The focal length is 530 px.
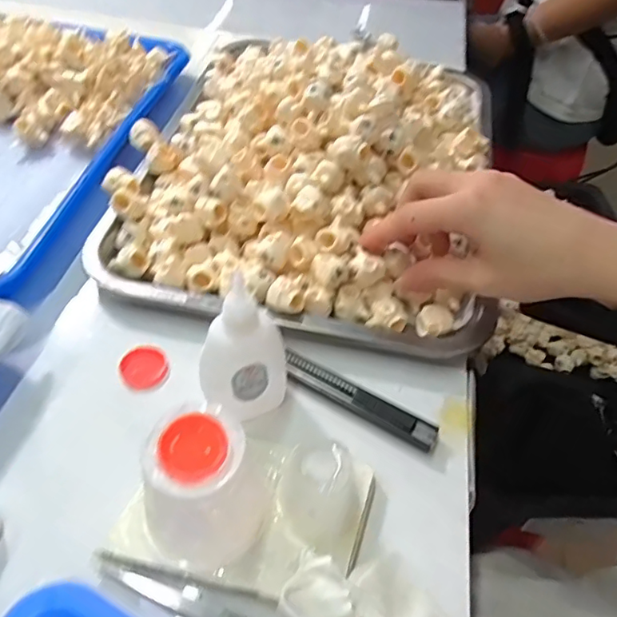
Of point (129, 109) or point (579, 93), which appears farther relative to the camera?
point (579, 93)

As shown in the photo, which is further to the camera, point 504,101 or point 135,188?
point 504,101

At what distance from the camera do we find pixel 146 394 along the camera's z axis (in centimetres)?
29.7

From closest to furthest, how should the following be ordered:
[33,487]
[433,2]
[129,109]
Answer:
[33,487]
[129,109]
[433,2]

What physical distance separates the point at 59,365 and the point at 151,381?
0.05 m

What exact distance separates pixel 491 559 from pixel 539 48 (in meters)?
0.74

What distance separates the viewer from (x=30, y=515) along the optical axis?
0.25m

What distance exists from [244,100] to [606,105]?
77.3 centimetres

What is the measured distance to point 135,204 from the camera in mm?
353

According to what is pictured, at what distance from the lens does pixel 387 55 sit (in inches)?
17.15

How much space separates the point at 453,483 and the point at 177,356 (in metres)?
0.17

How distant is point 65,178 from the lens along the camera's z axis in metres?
0.40

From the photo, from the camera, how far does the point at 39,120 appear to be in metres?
0.42

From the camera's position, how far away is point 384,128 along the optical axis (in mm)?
350

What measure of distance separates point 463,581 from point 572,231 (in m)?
0.18

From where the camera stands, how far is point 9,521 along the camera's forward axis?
9.76 inches

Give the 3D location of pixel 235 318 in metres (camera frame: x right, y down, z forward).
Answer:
(-0.033, 0.004, 0.239)

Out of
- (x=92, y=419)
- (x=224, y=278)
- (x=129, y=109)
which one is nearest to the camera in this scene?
(x=92, y=419)

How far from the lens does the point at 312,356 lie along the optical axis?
1.020ft

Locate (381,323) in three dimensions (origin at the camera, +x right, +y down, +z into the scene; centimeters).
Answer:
(4.5, 0.9, 32.4)

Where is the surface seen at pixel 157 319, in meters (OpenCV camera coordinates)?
(-0.092, 0.007, 0.328)

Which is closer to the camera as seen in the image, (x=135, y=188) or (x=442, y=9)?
(x=135, y=188)

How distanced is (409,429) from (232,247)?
0.16 metres
